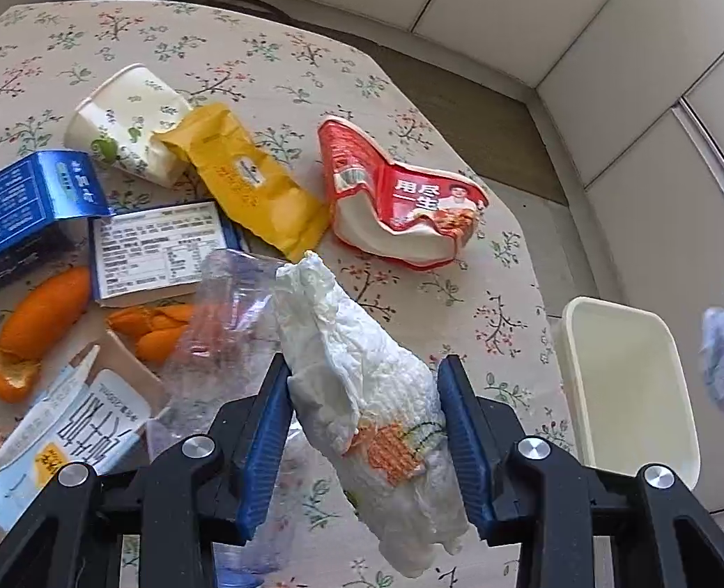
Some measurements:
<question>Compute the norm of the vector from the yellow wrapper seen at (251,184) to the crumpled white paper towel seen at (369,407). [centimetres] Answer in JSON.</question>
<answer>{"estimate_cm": 22.6}</answer>
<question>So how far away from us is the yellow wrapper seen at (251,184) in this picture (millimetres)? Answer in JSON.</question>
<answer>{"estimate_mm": 287}</answer>
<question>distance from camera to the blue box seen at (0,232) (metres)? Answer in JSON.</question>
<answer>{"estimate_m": 0.167}</answer>
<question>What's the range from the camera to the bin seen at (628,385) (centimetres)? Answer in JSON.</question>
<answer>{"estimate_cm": 48.8}</answer>
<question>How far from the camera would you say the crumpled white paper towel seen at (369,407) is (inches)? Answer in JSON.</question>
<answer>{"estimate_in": 4.0}</answer>
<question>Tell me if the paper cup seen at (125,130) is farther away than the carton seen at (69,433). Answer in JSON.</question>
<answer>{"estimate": true}</answer>
